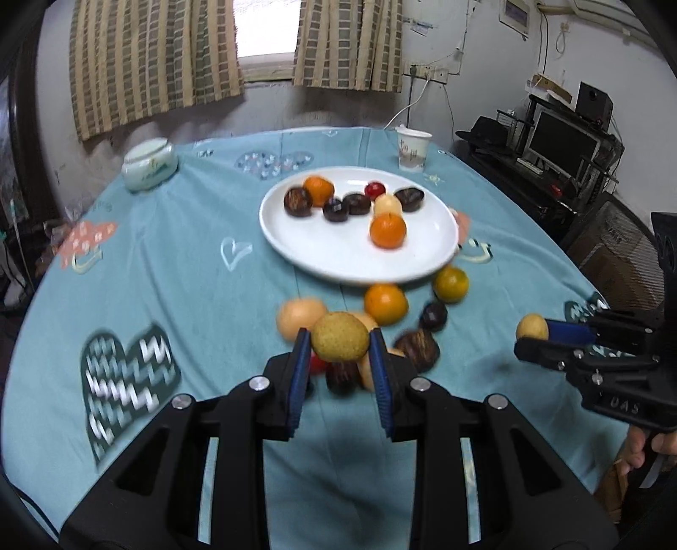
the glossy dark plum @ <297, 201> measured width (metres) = 0.039
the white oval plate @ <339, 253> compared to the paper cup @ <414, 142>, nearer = white oval plate
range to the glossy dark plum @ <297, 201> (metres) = 0.330
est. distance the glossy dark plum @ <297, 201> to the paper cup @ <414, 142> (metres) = 0.284
